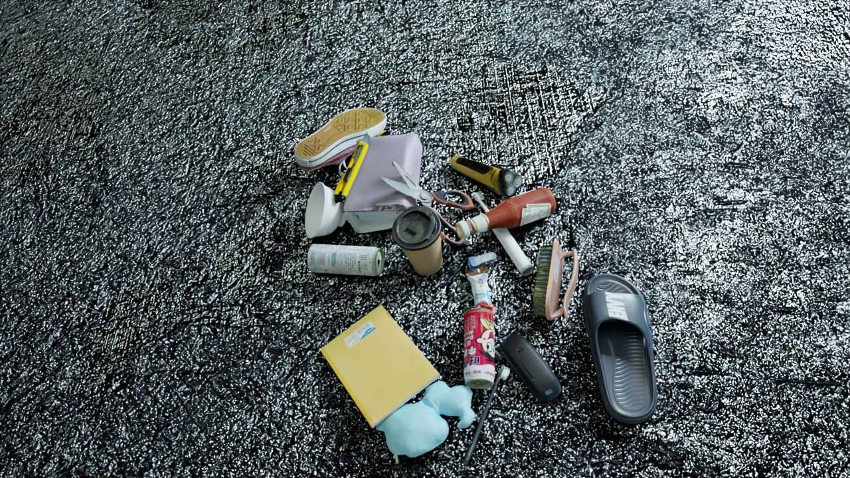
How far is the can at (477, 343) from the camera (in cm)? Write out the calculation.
Edge pixels: (479, 307), (479, 389)
Actual size across the line of sight ≈ 14.4 cm
Size in pixels = 389 - 307 = 82 px
Focal length ≈ 610 px
Depth = focal length · actual size / size in pixels = 610 · 14.4 / 82 = 107.1 cm
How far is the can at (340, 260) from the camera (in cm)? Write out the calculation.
Edge pixels: (307, 258), (383, 262)
Actual size across the line of sight ≈ 15.3 cm
Size in pixels = √((383 - 307)² + (262 - 258)²) = 76 px
Depth = focal length · actual size / size in pixels = 610 · 15.3 / 76 = 122.8 cm
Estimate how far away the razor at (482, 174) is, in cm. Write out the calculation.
Edge pixels: (451, 157), (518, 187)
Actual size across the line of sight ≈ 15.5 cm
Size in pixels = √((518 - 451)² + (187 - 157)²) = 73 px
Depth = focal length · actual size / size in pixels = 610 · 15.5 / 73 = 129.5 cm
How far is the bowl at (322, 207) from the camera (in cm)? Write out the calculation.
Edge pixels: (320, 182), (320, 236)
Actual size across the line of sight ≈ 11.5 cm
Size in pixels = 236 - 182 = 54 px
Depth = focal length · actual size / size in pixels = 610 · 11.5 / 54 = 129.9 cm
